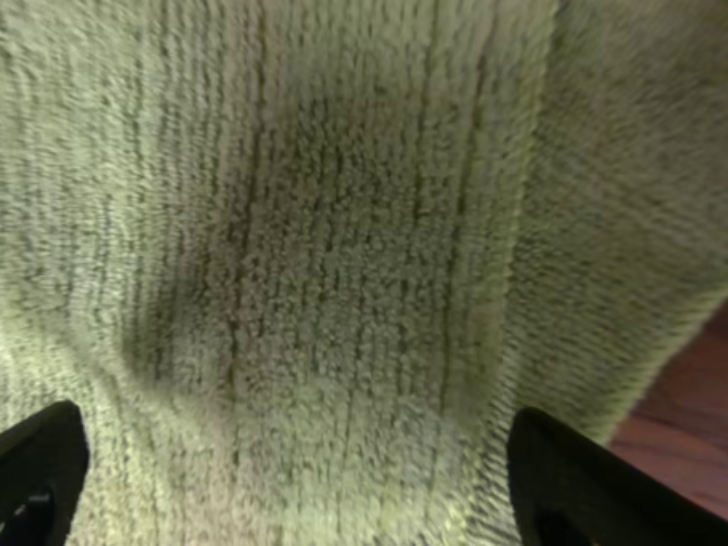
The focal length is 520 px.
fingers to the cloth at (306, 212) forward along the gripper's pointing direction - 2.6 centimetres.
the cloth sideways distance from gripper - Right by 0.3 centimetres.
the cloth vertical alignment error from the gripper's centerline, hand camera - Up by 3.6 centimetres.
